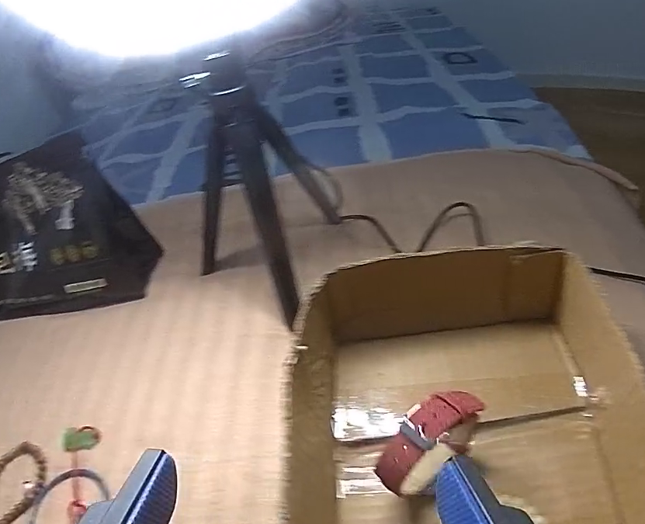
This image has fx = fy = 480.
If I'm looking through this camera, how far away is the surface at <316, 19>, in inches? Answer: roughly 37.9 in
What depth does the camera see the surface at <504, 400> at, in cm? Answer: roughly 26.3 cm
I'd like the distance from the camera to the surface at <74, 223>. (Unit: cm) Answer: roughly 38.2 cm
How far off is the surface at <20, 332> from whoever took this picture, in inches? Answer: roughly 16.2 in
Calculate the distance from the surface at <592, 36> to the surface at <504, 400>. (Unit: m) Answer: roughly 1.672 m
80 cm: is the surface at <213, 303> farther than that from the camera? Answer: no
